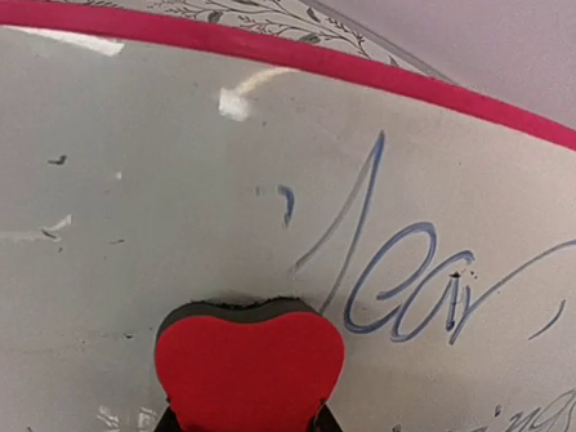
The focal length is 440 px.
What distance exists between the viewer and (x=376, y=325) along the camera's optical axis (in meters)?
0.111

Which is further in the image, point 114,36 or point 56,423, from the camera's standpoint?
point 56,423

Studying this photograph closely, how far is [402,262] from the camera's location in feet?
0.347

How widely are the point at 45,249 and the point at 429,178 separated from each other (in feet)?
0.289

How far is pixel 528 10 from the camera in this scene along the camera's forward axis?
37.2cm

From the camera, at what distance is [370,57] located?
44.1cm

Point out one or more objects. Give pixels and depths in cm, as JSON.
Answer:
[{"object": "whiteboard", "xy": [150, 173], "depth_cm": 8.5}, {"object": "eraser", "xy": [246, 373], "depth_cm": 8.1}]

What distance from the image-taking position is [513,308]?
0.118 m

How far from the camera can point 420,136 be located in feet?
0.312

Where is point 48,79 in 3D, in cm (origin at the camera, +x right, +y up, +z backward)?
(-4.6, 2.6, -7.3)

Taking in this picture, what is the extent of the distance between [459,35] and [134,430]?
0.477 meters

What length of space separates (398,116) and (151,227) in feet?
0.192

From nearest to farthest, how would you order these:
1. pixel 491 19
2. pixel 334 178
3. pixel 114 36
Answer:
pixel 114 36 → pixel 334 178 → pixel 491 19

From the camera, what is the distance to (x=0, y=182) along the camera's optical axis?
0.255 ft

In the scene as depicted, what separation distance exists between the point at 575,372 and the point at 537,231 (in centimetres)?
7.5

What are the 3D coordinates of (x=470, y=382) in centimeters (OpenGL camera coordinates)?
(6.0, -5.3, -12.7)

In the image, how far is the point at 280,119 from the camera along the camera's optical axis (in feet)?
0.286
